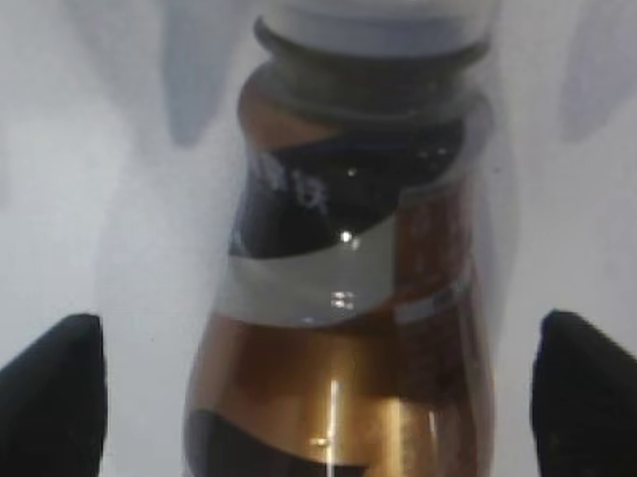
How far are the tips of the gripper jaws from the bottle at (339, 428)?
Roughly 0.9 centimetres.
